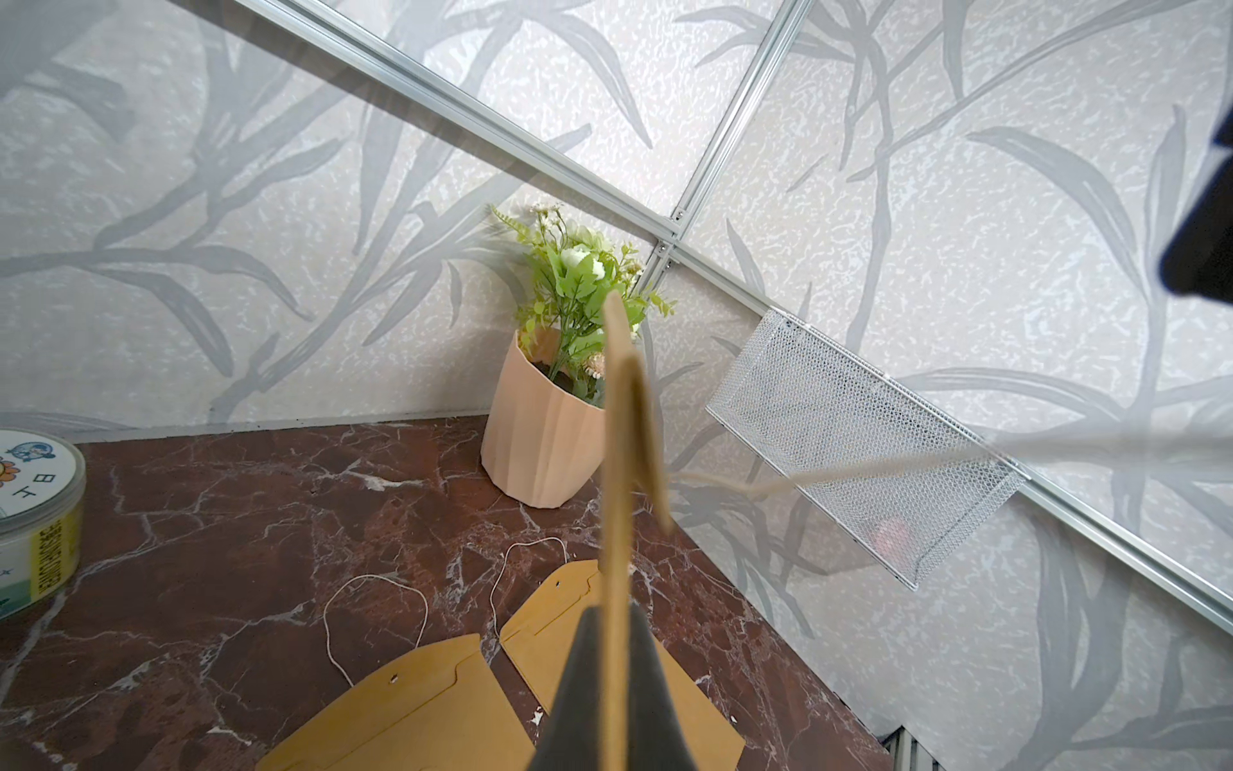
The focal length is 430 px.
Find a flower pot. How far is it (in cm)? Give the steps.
Position in the image: (541, 453)
Edges: (494, 399), (586, 480)
Span in pixels = sqrt((586 - 494)^2 + (480 - 399)^2) = 123 px
Physical span: about 16.2 cm
Depth = focal length * physical span / span in pixels = 430 * 16.2 / 123 = 56.6 cm
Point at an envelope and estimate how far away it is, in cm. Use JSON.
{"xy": [537, 635], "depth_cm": 45.1}
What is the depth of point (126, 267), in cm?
36.8
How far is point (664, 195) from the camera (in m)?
0.781
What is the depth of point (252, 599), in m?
0.350
